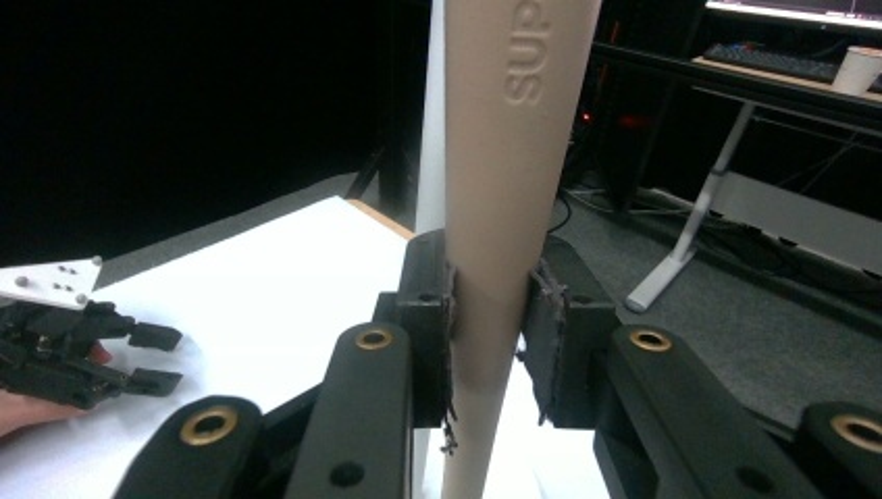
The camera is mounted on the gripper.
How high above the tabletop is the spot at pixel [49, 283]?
Approx. 13.5cm.
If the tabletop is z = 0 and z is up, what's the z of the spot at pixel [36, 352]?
Approx. 8.6cm.
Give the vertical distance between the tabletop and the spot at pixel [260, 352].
Approx. 0.0cm.
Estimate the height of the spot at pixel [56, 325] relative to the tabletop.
Approx. 10.1cm.
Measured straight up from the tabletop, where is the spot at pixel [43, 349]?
Approx. 8.7cm.
